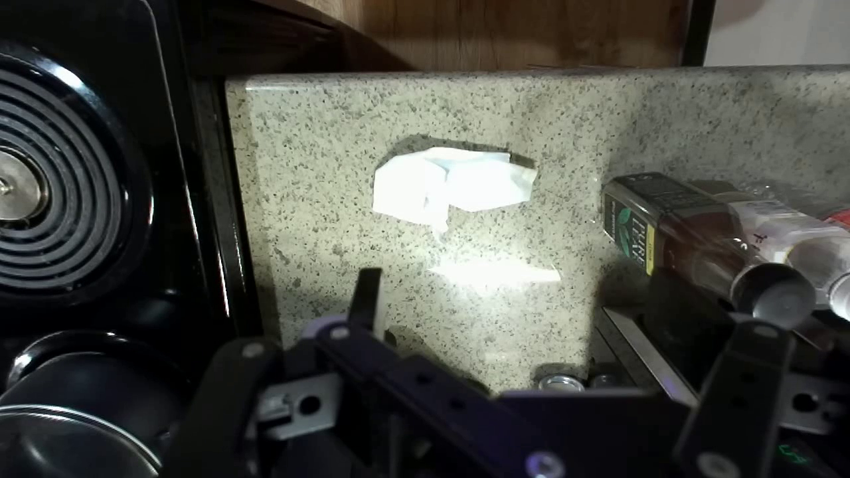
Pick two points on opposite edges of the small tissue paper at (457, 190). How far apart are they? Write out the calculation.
Actual span ~ 15.0 cm
Edge pixels: (374, 183), (529, 197)
Span in the image = sqrt((529 - 374)**2 + (197 - 183)**2) = 156 px
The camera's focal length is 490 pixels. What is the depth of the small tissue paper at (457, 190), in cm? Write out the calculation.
Depth = focal length * actual span / span in the image = 490 * 15.0 / 156 = 47.1 cm
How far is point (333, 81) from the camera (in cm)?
44.4
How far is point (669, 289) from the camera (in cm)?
14.6
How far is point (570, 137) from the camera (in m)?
0.462
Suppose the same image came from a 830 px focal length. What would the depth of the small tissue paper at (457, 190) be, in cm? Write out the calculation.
Depth = focal length * actual span / span in the image = 830 * 15.0 / 156 = 79.8 cm
